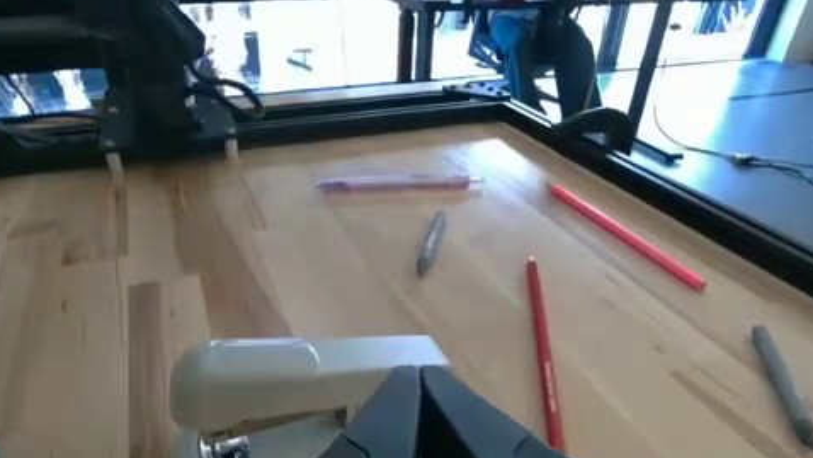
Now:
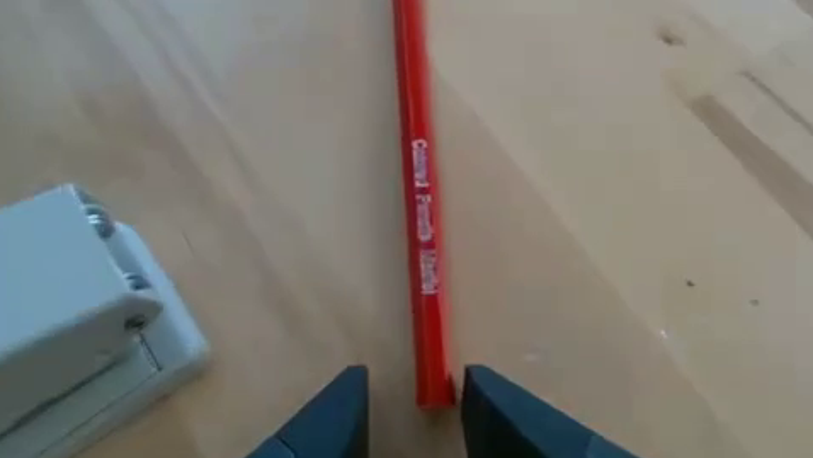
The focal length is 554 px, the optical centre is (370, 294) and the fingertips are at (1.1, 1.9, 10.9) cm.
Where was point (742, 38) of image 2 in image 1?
[693, 354]
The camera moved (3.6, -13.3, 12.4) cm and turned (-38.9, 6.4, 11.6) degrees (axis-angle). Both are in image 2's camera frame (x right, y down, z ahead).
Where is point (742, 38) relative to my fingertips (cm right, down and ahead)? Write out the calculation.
Match in image 1: (693, 354)
Lens distortion: small
Without the rotation = (693, 354) rotated by (38.9, -6.4, -11.6) degrees = (637, -129)
Disparity in y = -129 - 38 = -167 px
Pixels from centre = -129 - 294 = -423 px
Depth = (focal length × move down - pixels from centre × move ahead) / disparity = (554 × (-13.3) - (-423) × 12.4) / (-167) = (-7368.2 - (-5245.2)) / (-167) = -2123 / (-167) = 12.7 cm
Right of the camera ≈ 8.7 cm
Down from the camera ≈ -6.0 cm
From the fingertips = (right, down, depth) - fingertips = (8.7, -6.0, 12.7) - (1.1, 1.9, 10.9) = (7.6, -7.9, 1.8) cm
Is that point where the fingertips would close? no
